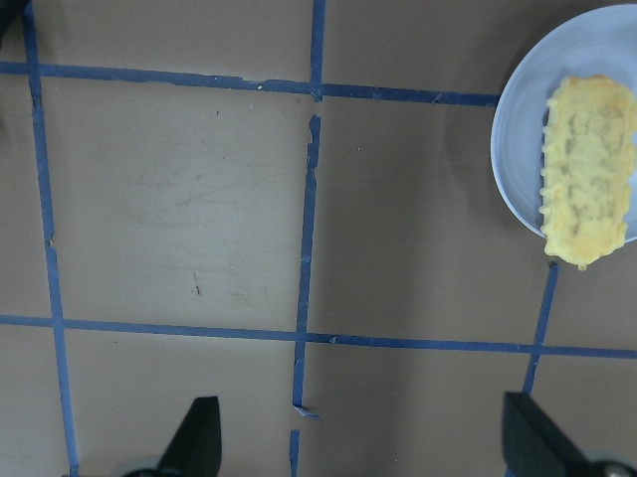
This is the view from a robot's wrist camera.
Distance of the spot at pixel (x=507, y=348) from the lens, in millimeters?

471 mm

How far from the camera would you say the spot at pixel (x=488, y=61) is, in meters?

0.390 m

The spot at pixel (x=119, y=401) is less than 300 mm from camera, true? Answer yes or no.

No

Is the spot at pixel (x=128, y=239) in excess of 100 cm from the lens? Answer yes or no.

No

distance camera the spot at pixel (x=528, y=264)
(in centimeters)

44.5 cm

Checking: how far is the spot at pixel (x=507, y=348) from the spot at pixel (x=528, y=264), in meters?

0.091 m

